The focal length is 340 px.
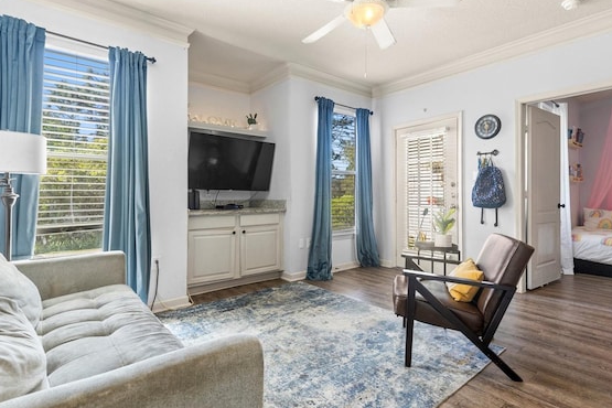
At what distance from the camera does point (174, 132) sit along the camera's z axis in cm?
329

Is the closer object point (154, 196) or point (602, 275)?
point (154, 196)

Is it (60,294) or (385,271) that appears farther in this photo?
(385,271)

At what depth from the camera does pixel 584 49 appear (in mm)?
3231

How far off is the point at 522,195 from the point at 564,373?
85.4 inches

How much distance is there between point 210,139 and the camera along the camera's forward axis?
3.99m

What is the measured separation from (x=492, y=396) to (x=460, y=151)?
306cm

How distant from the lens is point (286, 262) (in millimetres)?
4351

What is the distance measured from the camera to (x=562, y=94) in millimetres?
3366

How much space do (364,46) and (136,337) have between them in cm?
353

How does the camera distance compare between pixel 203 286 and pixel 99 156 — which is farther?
pixel 203 286

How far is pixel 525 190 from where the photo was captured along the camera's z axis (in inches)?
146

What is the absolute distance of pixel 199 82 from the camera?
4466 millimetres

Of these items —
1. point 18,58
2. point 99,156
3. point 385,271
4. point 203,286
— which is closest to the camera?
point 18,58

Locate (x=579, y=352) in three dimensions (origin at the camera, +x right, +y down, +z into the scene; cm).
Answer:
(186, 101, 230)

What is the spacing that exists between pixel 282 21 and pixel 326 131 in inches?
63.5

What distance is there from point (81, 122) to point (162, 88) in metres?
0.76

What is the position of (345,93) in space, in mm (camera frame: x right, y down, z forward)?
(578, -1612, 4902)

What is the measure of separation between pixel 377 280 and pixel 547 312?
5.78ft

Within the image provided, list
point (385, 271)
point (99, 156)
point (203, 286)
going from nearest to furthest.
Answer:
point (99, 156), point (203, 286), point (385, 271)

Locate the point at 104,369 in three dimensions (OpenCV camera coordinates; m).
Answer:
(-0.71, 0.58, 1.20)

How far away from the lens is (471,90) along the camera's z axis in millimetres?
4107

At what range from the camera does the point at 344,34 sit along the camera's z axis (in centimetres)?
347
